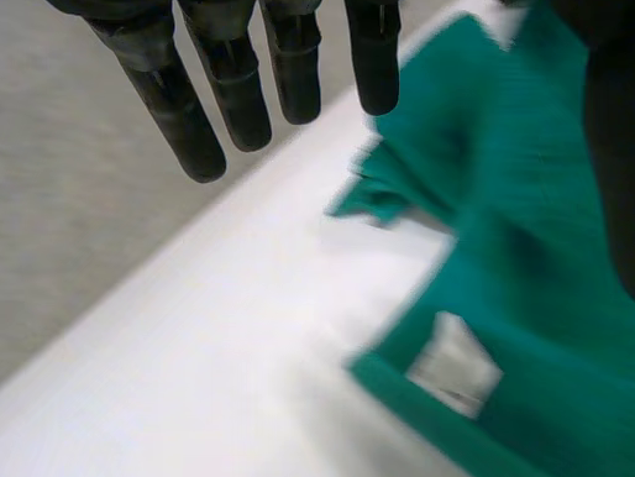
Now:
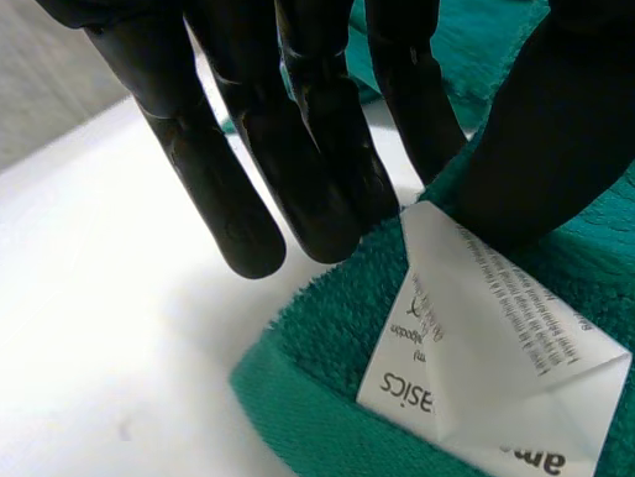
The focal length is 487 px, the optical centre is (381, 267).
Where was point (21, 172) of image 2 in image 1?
[201, 229]
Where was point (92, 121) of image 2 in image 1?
[239, 185]
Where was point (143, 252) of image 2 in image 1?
[293, 303]
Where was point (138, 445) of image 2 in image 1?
[305, 403]
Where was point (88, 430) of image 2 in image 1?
[281, 397]
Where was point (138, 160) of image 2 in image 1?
[280, 231]
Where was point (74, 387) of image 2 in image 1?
[271, 377]
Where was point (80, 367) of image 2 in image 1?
[272, 368]
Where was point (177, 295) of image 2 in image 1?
[314, 331]
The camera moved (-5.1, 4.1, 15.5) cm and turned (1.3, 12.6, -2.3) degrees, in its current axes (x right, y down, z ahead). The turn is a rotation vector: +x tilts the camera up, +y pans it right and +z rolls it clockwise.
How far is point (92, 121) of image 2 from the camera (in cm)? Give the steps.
Same point in image 1: (239, 185)
Lens distortion: small
Corrected for the turn = (239, 185) rotated by (-1.3, -12.6, 2.3) degrees = (117, 181)
Parallax in y = 181 − 121 = 60 px
Pixels from centre = 181 − 267 = -86 px
Depth = (focal length × move down − pixels from centre × move ahead) ÷ parallax = (487 × 4.1 − (-86) × 15.5) ÷ 60 = (1996.7 − (-1333)) ÷ 60 = 3329.7 ÷ 60 = 55.5 cm
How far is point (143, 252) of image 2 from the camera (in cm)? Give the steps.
Same point in image 1: (293, 303)
Lens distortion: small
Corrected for the turn = (293, 303) rotated by (-1.3, -12.6, 2.3) degrees = (174, 311)
Parallax in y = 311 − 252 = 59 px
Pixels from centre = 311 − 267 = 44 px
Depth = (focal length × move down − pixels from centre × move ahead) ÷ parallax = (487 × 4.1 − 44 × 15.5) ÷ 59 = (1996.7 − 682) ÷ 59 = 1314.7 ÷ 59 = 22.3 cm
